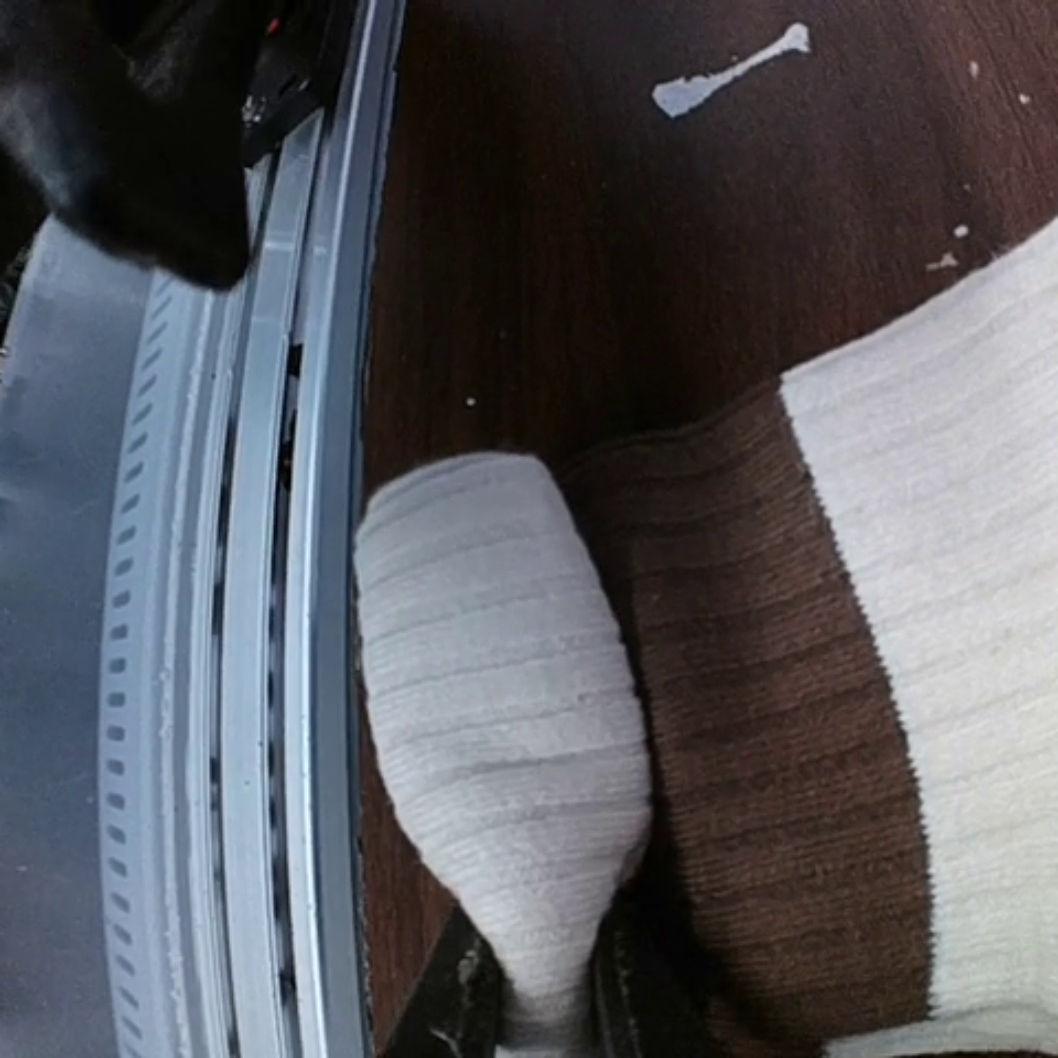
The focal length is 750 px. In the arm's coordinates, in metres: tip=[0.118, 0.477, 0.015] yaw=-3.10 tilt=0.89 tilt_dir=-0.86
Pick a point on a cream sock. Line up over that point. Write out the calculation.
Cream sock: at (505, 706)
Going straight down, the gripper lands at: (574, 915)
Error right in the picture ≈ 0.005 m (as if seen from straight overhead; perspective puts the point's pixel left of the landing spot)
Error up in the picture ≈ 0.031 m
Picture right, in the arm's axes = (cos(yaw), sin(yaw)) = (cos(-3.10), sin(-3.10)) = (-0.999, -0.042)
Picture up, in the arm's axes = (-sin(yaw), cos(yaw)) = (0.042, -0.999)
Move = error right × picture right + error up × picture up = 0.005 × (-0.999, -0.042) + 0.031 × (0.042, -0.999) = (-0.004, -0.031) m
Goal = tip + move = (0.118, 0.477) + (-0.004, -0.031) = (0.114, 0.446) m
Length of the move = √((-0.004)² + (-0.031)²) = 0.031 m
Already lined up (within 0.02 m)? 0.031 ≥ 0.02, so no
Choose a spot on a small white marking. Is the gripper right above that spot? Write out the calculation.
Small white marking: at (675, 98)
Going straight down, the gripper lands at: (574, 915)
Error right in the picture ≈ 0.025 m
Error up in the picture ≈ 0.133 m
Picture right, in the arm's axes = (cos(yaw), sin(yaw)) = (cos(-3.10), sin(-3.10)) = (-0.999, -0.042)
Picture up, in the arm's axes = (-sin(yaw), cos(yaw)) = (0.042, -0.999)
Move = error right × picture right + error up × picture up = 0.025 × (-0.999, -0.042) + 0.133 × (0.042, -0.999) = (-0.019, -0.134) m
Goal = tip + move = (0.118, 0.477) + (-0.019, -0.134) = (0.099, 0.343) m
Length of the move = √((-0.019)² + (-0.134)²) = 0.135 m
Lined up (within 0.02 m)? 0.135 ≥ 0.02, so no
